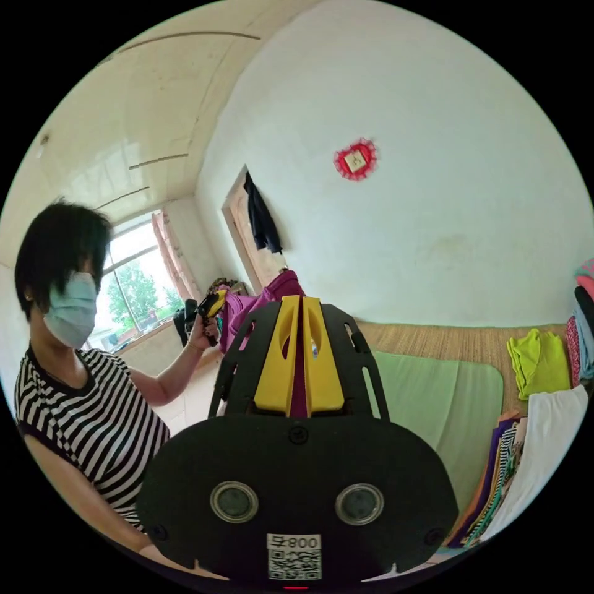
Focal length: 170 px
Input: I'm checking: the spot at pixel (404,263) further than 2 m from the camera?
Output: No
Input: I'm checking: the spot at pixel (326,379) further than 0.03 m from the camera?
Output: Yes
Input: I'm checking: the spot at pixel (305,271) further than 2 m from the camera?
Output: No
